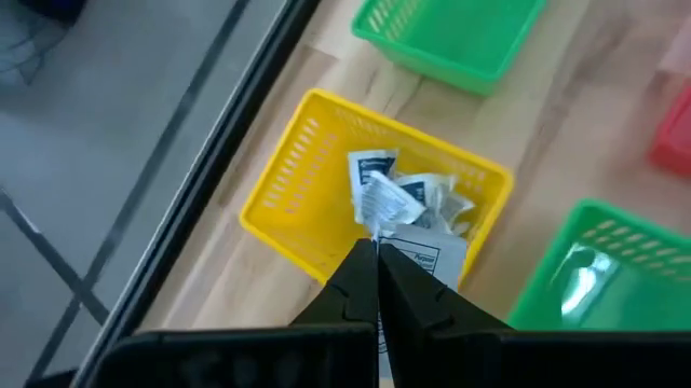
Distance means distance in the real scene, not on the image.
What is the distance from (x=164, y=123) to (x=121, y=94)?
13.87 inches

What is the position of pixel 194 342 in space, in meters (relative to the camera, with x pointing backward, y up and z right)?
(-0.035, -0.015, -0.016)

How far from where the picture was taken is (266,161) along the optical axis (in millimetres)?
326

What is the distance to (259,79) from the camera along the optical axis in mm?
326

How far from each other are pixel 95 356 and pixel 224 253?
0.554ft

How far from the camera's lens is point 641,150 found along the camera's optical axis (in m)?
0.23

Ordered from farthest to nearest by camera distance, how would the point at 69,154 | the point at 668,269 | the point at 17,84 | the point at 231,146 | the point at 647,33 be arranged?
the point at 17,84
the point at 69,154
the point at 231,146
the point at 647,33
the point at 668,269

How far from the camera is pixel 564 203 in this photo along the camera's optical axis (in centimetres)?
23.6

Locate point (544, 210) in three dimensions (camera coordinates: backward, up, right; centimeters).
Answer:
(-23.9, -0.9, 13.5)

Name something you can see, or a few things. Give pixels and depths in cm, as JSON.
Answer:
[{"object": "white-grey sachet", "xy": [380, 194], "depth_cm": 24.2}, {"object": "yellow tray", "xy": [283, 193], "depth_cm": 27.4}]

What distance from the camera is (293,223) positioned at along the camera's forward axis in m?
0.29

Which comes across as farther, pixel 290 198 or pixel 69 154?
pixel 69 154

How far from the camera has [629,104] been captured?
232 mm

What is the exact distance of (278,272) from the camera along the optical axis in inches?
11.88

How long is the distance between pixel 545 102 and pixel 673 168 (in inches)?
3.38

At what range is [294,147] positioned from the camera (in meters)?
0.26

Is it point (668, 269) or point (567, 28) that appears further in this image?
point (567, 28)
